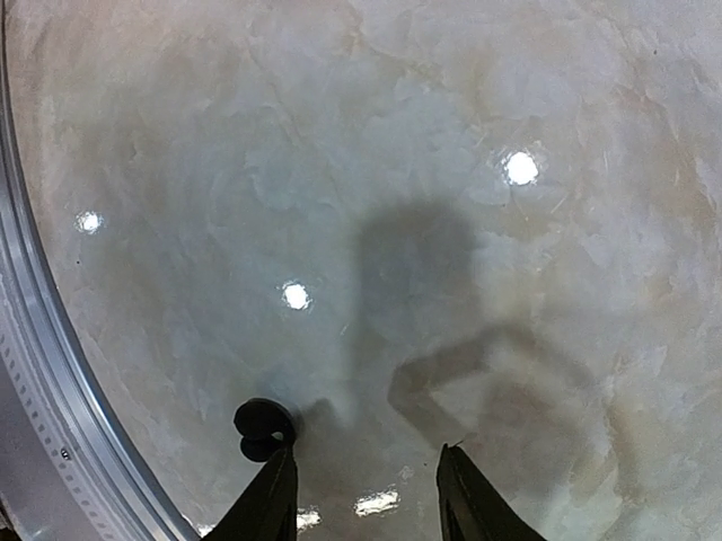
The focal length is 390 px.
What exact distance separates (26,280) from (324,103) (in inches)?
9.02

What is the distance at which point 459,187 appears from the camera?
11.2 centimetres

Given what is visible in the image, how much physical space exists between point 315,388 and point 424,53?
0.12 meters

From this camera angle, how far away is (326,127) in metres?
0.12

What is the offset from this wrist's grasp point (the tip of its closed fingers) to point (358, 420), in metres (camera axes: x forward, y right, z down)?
(0.038, -0.003, 0.002)

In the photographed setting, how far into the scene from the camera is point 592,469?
0.358 feet

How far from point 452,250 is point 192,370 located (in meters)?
0.12

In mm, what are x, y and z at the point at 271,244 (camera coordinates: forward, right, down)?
(131, -32, -9)

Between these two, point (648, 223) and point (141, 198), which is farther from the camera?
point (141, 198)

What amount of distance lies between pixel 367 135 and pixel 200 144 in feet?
0.22

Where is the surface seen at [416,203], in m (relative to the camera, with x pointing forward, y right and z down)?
(0.116, 0.017, -0.020)

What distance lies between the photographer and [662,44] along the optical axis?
0.279 feet

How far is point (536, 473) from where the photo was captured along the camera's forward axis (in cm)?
11.5

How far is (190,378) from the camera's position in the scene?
15.1 centimetres

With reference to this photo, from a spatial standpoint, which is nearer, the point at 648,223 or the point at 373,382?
the point at 648,223

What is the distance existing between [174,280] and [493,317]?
0.402 ft

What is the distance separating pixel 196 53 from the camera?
0.13m

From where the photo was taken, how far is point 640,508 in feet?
0.34

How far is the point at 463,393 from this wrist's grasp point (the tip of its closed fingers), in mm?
43

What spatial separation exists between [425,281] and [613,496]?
0.11 metres

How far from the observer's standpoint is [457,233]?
0.11 m

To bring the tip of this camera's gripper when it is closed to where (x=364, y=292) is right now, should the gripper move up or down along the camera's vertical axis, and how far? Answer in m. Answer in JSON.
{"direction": "up", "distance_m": 0.045}

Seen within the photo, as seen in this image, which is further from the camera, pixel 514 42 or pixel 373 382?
pixel 373 382

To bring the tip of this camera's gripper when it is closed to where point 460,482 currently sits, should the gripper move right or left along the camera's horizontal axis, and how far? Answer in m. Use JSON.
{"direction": "right", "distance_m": 0.020}

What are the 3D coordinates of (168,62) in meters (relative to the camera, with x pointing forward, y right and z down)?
(0.135, -0.084, -0.089)
